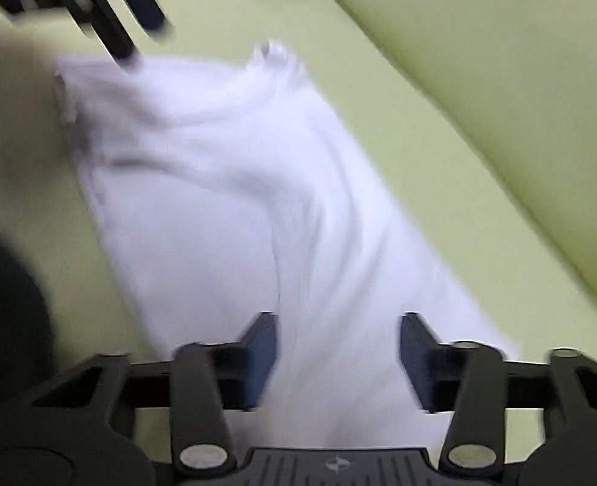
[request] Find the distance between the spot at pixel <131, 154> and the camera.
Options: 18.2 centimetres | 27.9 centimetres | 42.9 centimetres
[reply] 27.9 centimetres
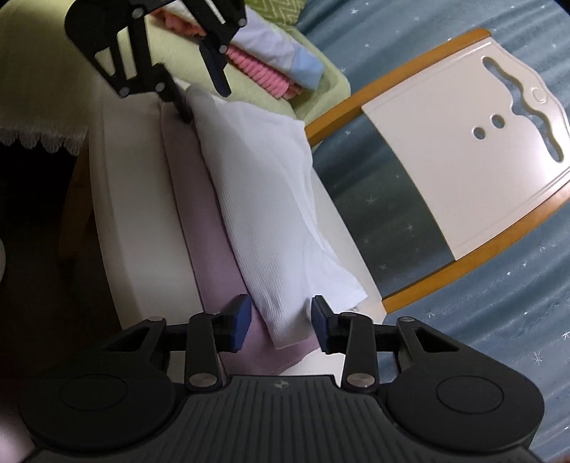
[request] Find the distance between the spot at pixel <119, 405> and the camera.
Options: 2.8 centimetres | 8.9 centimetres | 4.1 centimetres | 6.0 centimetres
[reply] 4.1 centimetres
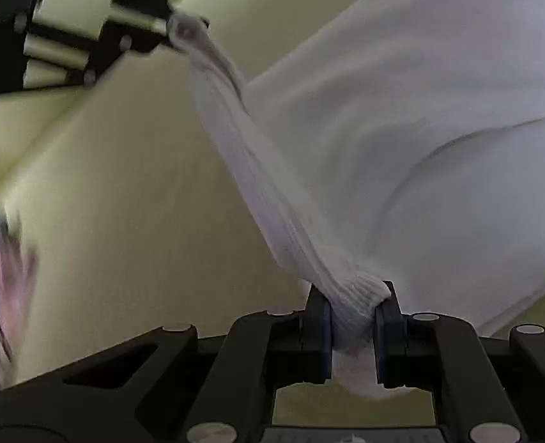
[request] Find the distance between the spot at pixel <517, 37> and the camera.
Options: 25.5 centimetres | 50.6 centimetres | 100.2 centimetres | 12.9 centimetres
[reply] 25.5 centimetres
